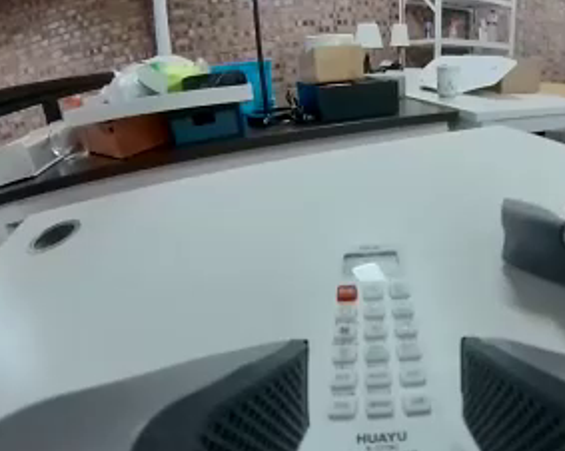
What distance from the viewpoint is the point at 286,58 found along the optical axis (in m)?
2.440

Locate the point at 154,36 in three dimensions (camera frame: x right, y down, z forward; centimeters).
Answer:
(-113.6, -150.0, 225.7)

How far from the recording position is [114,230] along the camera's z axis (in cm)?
30.9

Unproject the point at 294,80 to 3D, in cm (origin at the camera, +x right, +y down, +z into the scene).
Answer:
(6.1, -128.7, 253.8)

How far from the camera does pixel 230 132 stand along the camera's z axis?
0.625 m

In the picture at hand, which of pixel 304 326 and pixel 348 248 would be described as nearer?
pixel 304 326

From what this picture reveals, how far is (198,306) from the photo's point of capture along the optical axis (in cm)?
19.9

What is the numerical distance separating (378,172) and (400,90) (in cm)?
64.3

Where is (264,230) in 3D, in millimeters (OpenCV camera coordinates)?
(-16, 4, 266)

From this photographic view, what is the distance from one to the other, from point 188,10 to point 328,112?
7.659ft

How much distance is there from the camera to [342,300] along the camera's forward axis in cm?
17.8

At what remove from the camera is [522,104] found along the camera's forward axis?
609 millimetres

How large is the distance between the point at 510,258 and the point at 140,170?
0.634m

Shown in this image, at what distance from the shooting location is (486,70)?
0.759 m

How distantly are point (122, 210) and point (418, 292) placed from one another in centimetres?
32.8

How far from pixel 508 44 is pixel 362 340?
313.2cm

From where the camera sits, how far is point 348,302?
175 mm

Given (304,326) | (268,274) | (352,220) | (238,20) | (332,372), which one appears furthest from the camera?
(238,20)

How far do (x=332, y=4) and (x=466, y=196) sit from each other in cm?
275.5

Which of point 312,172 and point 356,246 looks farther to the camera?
point 312,172

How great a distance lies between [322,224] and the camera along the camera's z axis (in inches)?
10.13

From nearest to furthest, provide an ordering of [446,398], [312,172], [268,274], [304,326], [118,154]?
[446,398]
[304,326]
[268,274]
[312,172]
[118,154]

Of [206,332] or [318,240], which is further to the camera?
[318,240]
